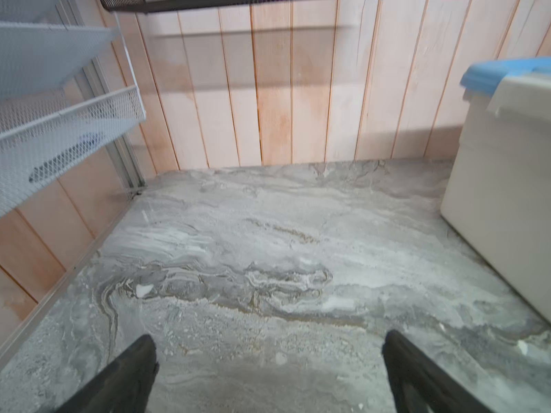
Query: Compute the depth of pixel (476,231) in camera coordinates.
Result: 28.8 centimetres
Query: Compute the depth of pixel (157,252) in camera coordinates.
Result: 31.9 centimetres
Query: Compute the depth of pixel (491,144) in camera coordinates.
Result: 25.2 centimetres
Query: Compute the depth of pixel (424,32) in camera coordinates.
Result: 40.6 centimetres
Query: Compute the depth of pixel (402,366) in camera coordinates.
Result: 8.0 centimetres
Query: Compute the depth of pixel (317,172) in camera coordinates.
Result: 47.6 centimetres
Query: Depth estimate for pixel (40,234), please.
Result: 32.2 centimetres
